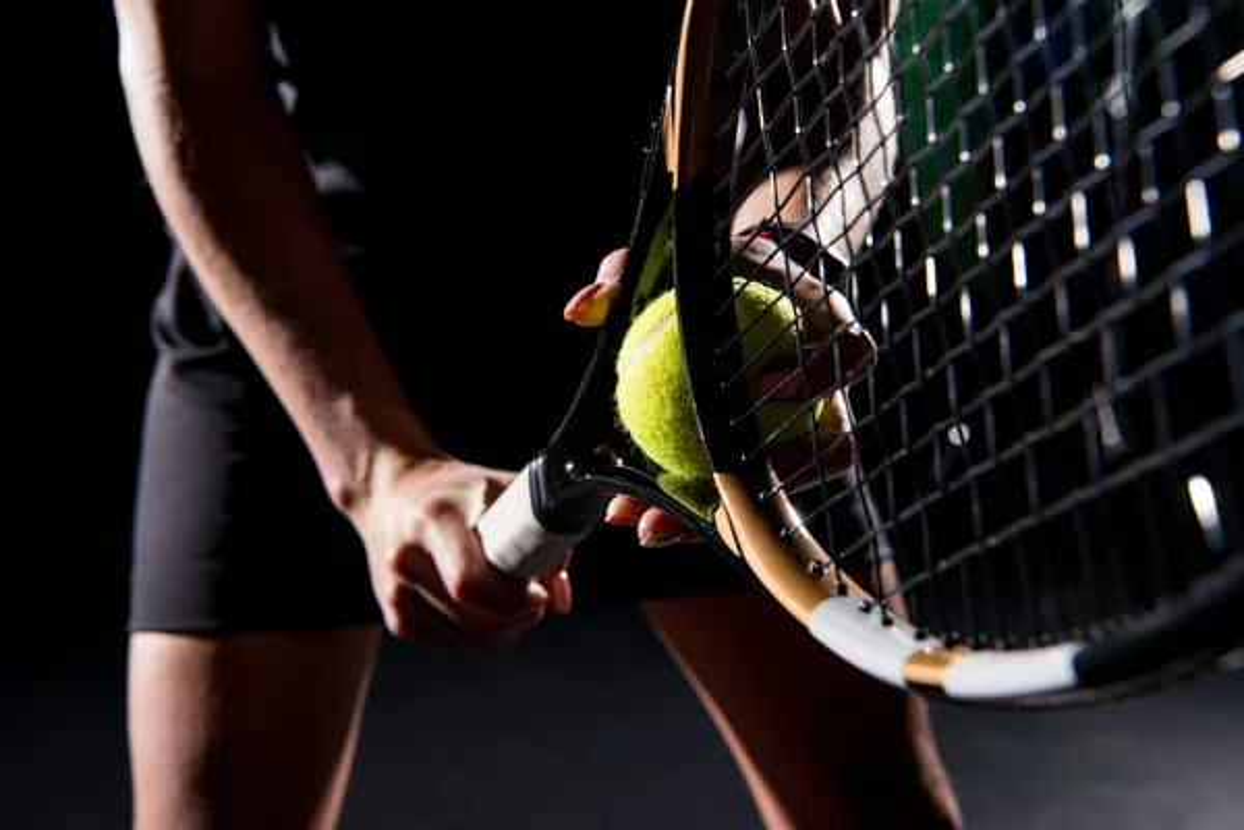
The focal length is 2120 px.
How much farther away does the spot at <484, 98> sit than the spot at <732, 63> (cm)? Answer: 17.0
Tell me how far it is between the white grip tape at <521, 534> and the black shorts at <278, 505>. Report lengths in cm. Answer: 18.2
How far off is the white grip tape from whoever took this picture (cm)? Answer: 80.4
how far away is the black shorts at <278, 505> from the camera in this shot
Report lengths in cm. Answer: 94.5
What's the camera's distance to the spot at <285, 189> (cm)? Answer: 89.7
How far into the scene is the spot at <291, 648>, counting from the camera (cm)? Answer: 92.9
